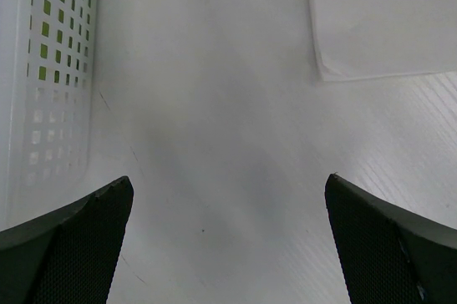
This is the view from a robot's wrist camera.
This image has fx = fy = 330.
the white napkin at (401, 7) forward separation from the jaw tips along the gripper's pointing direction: 10.0cm
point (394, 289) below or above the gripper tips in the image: below
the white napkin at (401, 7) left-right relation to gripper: right
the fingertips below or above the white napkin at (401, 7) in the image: below
